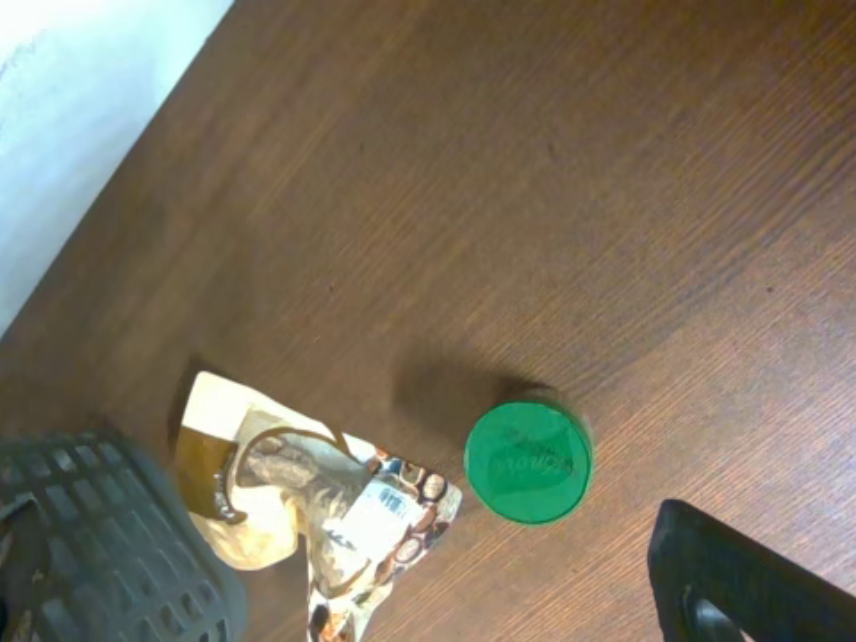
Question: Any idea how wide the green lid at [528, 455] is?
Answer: about 0.065 m

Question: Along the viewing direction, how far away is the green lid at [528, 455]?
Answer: about 0.306 m

